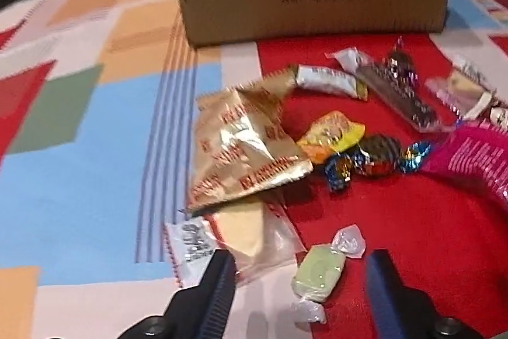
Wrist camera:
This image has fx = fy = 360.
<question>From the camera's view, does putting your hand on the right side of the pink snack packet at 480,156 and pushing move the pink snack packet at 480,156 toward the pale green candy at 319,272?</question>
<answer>yes</answer>
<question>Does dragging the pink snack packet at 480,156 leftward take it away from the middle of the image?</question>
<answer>no</answer>
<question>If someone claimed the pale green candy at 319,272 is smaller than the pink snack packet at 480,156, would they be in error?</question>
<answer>no</answer>
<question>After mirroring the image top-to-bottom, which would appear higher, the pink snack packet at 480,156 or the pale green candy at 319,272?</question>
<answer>the pale green candy</answer>
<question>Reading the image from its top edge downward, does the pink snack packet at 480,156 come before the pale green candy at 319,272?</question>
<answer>yes</answer>
